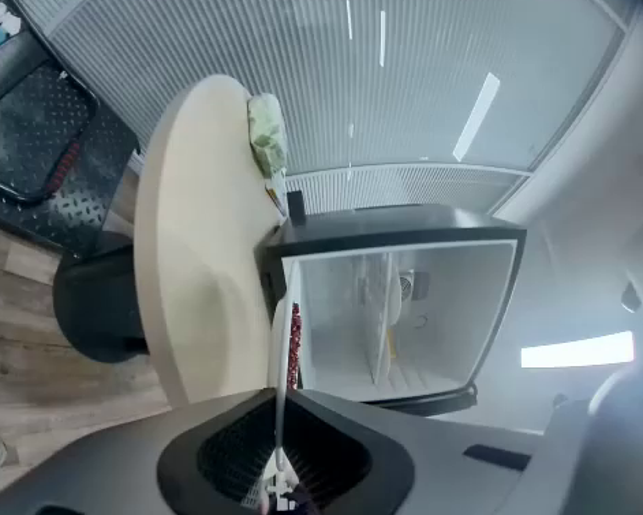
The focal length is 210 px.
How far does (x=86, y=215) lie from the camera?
0.387 metres

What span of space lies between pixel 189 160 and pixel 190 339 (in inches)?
6.36

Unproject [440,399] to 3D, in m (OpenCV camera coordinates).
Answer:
(0.314, 0.336, 0.428)

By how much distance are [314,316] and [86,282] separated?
75.3 cm

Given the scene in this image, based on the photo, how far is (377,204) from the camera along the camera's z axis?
4.707 ft

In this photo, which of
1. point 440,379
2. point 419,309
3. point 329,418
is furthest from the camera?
point 419,309

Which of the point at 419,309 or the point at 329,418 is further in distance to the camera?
the point at 419,309

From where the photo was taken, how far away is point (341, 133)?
0.937 m

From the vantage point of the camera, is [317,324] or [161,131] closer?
[161,131]

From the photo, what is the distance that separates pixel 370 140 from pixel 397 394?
3.450 ft

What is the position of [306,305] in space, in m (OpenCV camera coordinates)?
(-0.038, 0.128, 0.547)

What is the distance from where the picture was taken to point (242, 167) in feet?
1.052

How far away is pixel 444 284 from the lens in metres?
0.548

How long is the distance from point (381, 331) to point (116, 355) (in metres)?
0.966

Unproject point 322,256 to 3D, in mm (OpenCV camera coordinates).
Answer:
(2, -2, 314)

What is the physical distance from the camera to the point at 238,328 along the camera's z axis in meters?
0.223

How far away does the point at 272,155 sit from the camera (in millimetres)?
411

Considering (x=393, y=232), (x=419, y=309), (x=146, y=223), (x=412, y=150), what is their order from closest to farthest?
(x=146, y=223), (x=393, y=232), (x=419, y=309), (x=412, y=150)

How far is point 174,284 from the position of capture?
4.84 inches

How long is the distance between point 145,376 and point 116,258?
665 millimetres

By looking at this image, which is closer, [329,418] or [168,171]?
[329,418]

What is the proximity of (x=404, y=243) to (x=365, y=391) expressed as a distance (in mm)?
372

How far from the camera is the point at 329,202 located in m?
1.354
